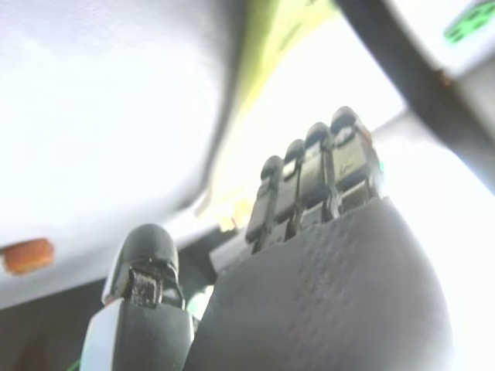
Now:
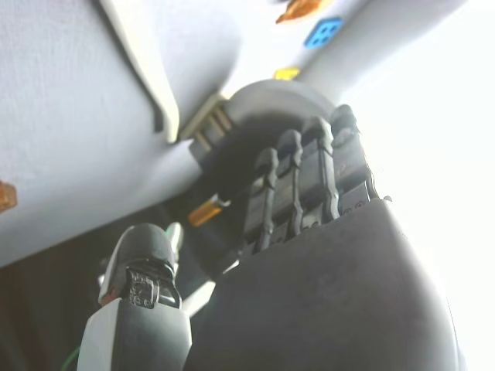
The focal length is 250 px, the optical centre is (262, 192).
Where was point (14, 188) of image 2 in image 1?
[52, 248]
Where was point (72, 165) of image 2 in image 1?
[108, 229]
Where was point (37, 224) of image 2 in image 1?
[31, 280]
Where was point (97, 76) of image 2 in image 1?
[180, 170]
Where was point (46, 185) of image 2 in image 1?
[73, 245]
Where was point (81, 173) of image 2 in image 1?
[108, 237]
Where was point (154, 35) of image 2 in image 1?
[232, 150]
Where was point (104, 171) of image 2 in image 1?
[125, 236]
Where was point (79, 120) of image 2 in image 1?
[143, 197]
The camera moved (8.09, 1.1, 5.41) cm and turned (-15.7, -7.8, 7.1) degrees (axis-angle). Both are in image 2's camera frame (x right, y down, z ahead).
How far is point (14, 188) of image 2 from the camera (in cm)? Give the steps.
Match in image 1: (52, 248)
Lens distortion: too large to triangulate
Depth by eye ≈ 27.5 cm
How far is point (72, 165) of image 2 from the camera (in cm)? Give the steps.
Match in image 1: (108, 229)
Lens distortion: small
With the camera's turn undone = (108, 229) rotated by (15.7, 7.8, -7.1) degrees = (154, 175)
Parallax in x = 154 - 72 = 82 px
Pixels from centre = 154 - 262 = -108 px
Depth = (focal length · move right - pixels from centre · move ahead) / parallax = (250 · 8.09 - (-108) · 5.41) / 82 = (2022.5 - (-584.28)) / 82 = 2606.78 / 82 = 31.8 cm
